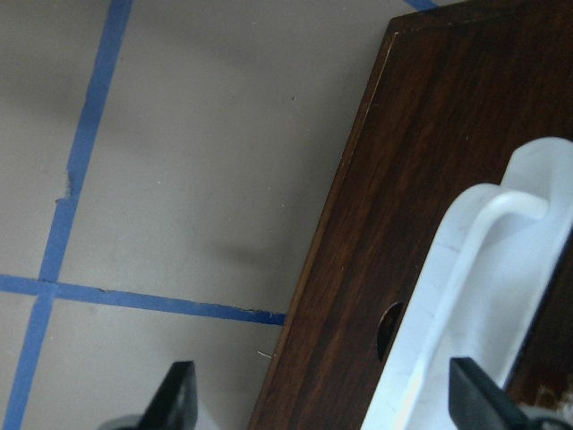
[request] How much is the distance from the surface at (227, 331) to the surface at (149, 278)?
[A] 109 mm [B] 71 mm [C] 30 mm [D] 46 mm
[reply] B
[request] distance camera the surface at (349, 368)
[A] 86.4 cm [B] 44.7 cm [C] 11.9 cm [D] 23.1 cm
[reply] D
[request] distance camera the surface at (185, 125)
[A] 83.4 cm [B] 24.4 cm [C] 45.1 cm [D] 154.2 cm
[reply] B
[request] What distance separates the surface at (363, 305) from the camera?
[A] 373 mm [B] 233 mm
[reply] B
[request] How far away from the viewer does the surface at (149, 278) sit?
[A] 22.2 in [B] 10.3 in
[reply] B
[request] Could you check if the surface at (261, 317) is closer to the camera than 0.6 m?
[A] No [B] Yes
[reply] B
